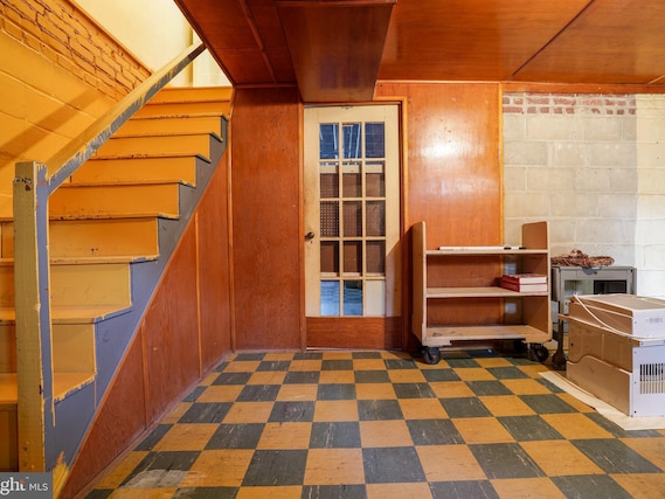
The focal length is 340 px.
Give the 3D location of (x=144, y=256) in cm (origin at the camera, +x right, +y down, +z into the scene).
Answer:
(-86, 3, 159)

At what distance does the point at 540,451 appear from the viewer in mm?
1413

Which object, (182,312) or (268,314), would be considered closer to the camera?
(182,312)

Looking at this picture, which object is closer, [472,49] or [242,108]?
[472,49]

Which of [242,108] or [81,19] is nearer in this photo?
[81,19]

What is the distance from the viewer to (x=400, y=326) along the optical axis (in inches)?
111

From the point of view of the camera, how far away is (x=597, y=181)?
279 centimetres

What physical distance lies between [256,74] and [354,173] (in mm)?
1074

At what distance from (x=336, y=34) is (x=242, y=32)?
650mm

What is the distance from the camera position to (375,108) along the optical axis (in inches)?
111

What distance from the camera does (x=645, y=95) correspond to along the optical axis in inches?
110

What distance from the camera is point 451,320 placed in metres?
2.81

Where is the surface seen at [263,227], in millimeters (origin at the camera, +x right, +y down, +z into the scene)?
(-565, -184, 2815)

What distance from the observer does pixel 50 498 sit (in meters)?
1.08

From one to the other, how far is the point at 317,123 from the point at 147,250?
1.74m

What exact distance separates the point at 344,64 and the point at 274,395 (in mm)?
2109

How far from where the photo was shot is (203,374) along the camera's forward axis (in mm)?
2307

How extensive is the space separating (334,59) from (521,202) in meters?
1.91

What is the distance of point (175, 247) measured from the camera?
1.91m

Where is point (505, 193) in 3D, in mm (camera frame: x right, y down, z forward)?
(1469, -476, 2797)

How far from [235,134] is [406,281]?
1859 mm
